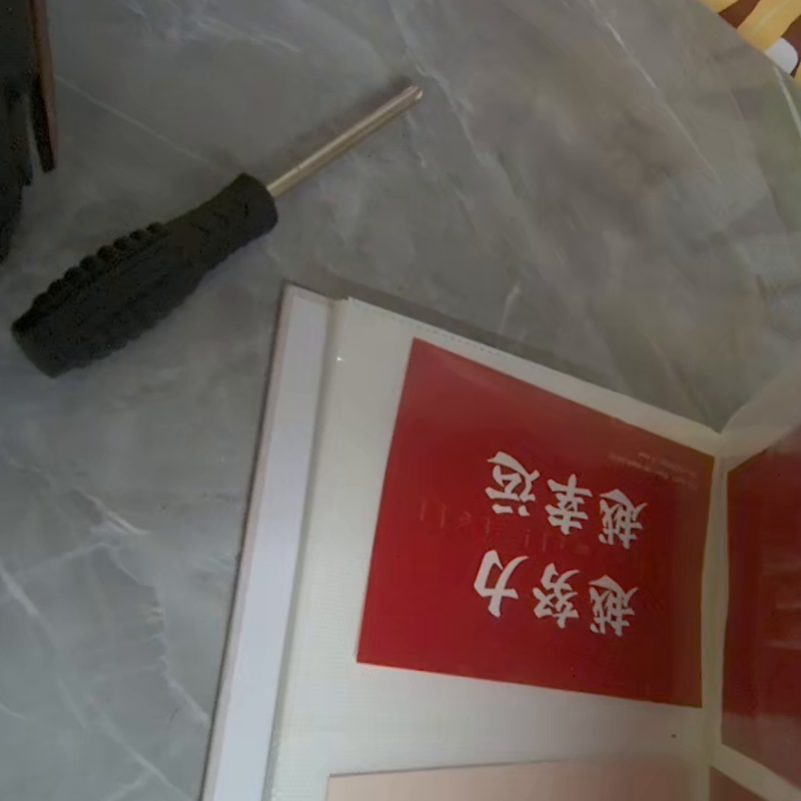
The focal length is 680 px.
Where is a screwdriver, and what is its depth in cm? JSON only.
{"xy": [137, 276], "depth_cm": 16.6}
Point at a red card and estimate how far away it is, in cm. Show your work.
Location: (525, 477)
Opposite edges: (527, 684), (567, 400)
Apparent size = √((567 - 527)² + (684 - 400)²) = 287 px
Actual size ≈ 9.6 cm
Depth = focal length × actual size / apparent size = 680 × 9.6 / 287 = 22.7 cm
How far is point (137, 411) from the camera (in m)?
0.177
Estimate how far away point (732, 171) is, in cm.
32.4
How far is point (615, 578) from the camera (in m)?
0.254
